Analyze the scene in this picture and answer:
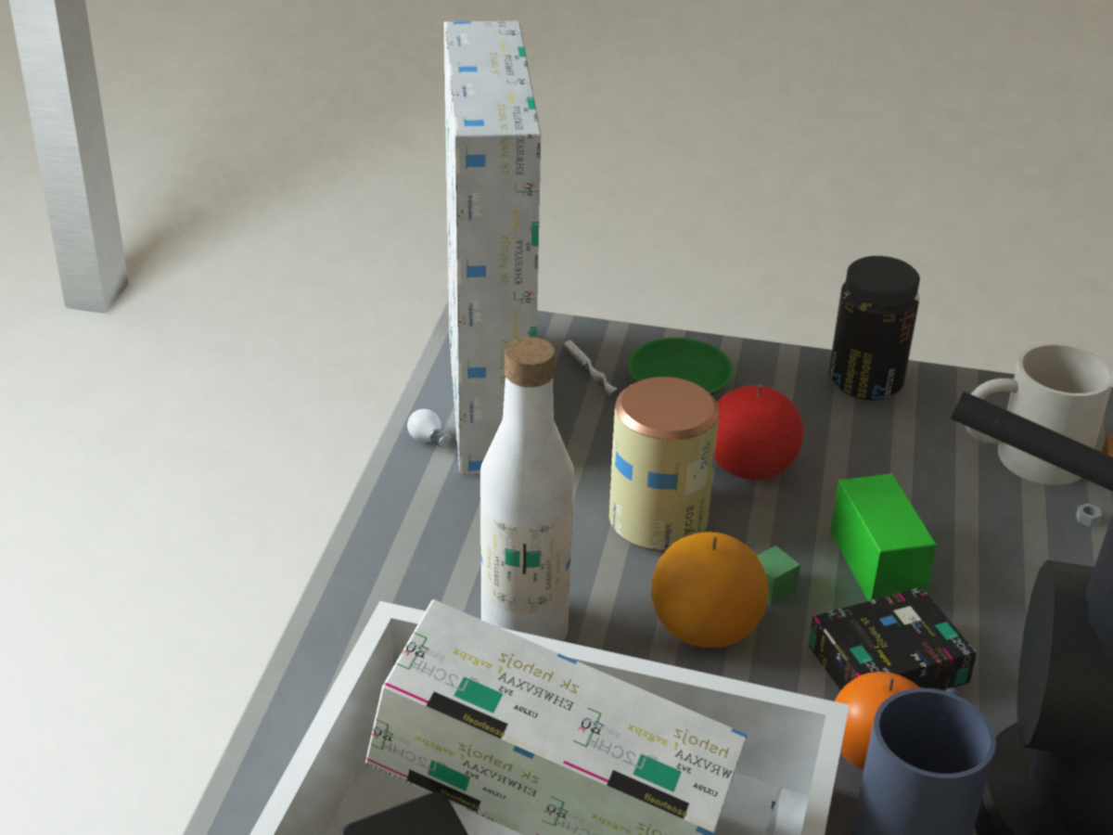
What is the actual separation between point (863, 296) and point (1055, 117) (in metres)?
2.15

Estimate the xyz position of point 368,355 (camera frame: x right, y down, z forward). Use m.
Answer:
(-0.291, -0.095, 2.515)

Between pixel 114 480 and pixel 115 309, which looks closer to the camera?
pixel 114 480

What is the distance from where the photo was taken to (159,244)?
277.0 centimetres

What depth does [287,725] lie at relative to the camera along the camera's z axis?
1049 mm

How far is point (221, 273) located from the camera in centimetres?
270.0

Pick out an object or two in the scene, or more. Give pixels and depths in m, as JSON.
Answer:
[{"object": "nut", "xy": [1089, 515], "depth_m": 1.229}]

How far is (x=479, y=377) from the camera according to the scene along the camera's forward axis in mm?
1210

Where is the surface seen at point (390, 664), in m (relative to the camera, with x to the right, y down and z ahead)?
(-0.106, 0.159, 1.044)

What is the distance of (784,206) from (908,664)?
6.404 ft

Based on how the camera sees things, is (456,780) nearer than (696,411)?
Yes

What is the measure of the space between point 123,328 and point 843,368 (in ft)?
5.00

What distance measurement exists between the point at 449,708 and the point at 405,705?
0.079ft

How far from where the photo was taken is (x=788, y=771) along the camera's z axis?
1.00 metres

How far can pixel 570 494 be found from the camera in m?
1.05

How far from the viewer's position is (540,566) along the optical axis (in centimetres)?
105.8

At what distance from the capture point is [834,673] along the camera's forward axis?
1.09 metres

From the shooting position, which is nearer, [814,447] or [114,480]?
[814,447]
